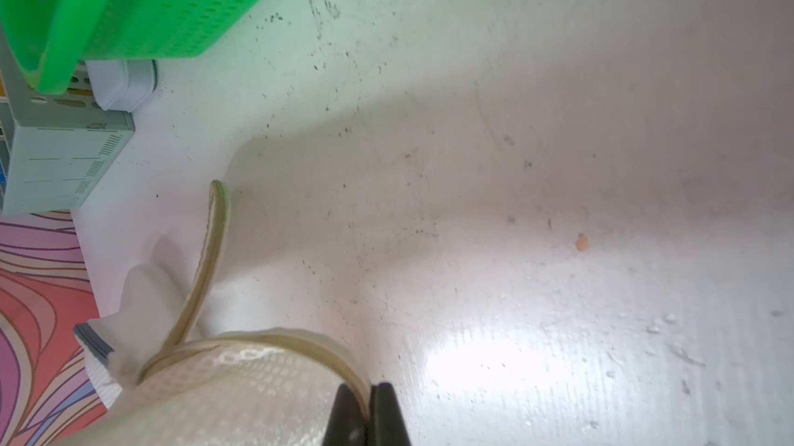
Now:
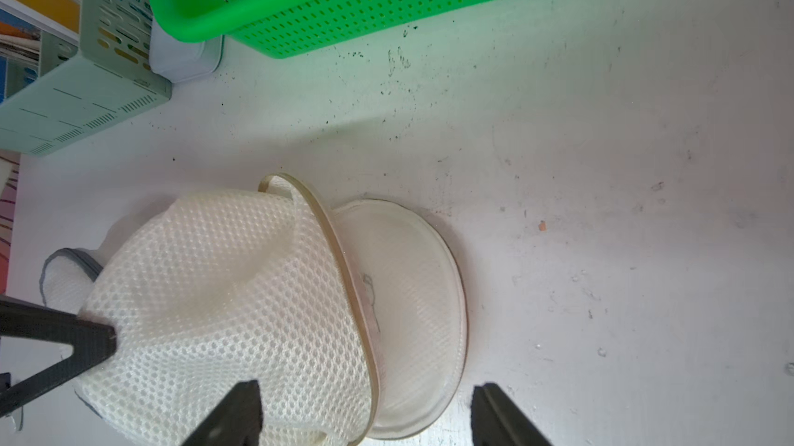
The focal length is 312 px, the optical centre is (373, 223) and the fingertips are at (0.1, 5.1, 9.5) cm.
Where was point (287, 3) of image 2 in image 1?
out of view
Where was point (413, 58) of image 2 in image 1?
out of view
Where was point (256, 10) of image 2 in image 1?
[78, 18]
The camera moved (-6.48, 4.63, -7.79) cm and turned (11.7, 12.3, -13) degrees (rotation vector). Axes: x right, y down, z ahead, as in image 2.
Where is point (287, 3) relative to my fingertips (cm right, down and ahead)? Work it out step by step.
In image 1: out of view, so can't triangulate
Estimated depth ~ 19.6 cm
Right of the camera ~ -5.4 cm
Down from the camera ~ -12.9 cm
Offset = (right, down, depth) - fingertips = (-5.4, -12.9, 19.6) - (0.1, 5.1, 9.5) = (-5.5, -18.0, 10.1) cm
If I closed now, would that point be between the fingertips? no
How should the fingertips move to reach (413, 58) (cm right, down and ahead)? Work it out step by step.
In image 1: out of view, so can't triangulate
Estimated depth ~ 25.7 cm
Right of the camera ~ 3.3 cm
Down from the camera ~ -12.7 cm
Offset = (right, down, depth) - fingertips = (3.3, -12.7, 25.7) - (0.1, 5.1, 9.5) = (3.2, -17.8, 16.2) cm
If I closed now, would that point be between the fingertips? no
